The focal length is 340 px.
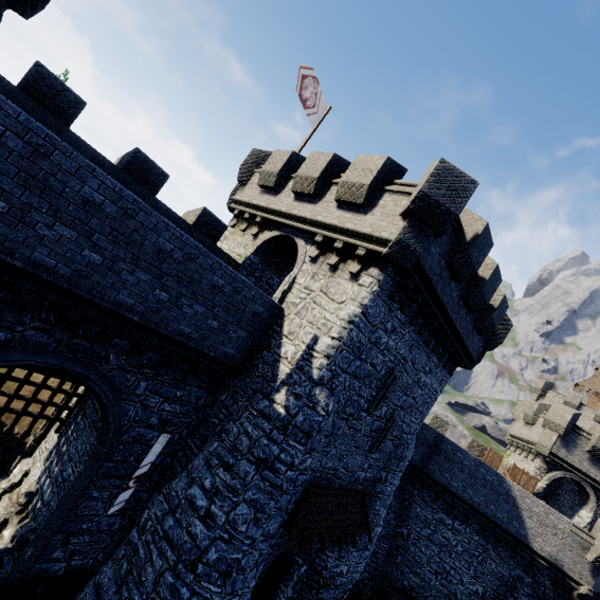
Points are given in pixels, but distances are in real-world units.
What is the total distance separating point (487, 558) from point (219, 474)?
20030 mm

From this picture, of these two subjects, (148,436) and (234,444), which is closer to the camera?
(234,444)

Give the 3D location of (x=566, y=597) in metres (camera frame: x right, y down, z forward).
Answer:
(15.12, 16.86, 19.03)

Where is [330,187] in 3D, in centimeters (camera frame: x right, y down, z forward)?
(116, -426, 1300)

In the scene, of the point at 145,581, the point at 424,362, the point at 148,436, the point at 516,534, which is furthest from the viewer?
the point at 516,534

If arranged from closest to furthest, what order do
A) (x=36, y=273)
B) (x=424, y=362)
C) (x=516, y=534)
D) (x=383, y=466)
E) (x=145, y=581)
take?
(x=36, y=273), (x=145, y=581), (x=424, y=362), (x=383, y=466), (x=516, y=534)

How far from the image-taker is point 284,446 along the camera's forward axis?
9641 mm

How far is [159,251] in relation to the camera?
8552 mm

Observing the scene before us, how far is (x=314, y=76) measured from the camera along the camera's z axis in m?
16.2

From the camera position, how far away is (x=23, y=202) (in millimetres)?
6579

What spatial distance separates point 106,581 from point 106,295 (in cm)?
861

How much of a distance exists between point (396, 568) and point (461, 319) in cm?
1721

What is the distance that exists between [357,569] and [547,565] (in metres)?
12.6

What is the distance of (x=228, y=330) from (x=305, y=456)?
4.48 metres

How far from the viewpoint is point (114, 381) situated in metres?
9.45

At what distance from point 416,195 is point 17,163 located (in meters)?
9.33

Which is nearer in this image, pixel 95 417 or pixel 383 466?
pixel 95 417

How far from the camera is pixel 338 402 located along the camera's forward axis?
1062 centimetres

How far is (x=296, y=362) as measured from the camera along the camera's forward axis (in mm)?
10667

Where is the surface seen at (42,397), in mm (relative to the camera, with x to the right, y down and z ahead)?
(-14798, 5599, 19149)

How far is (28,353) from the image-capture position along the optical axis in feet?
25.4

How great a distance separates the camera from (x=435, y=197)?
9.78 meters

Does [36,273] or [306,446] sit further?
[306,446]
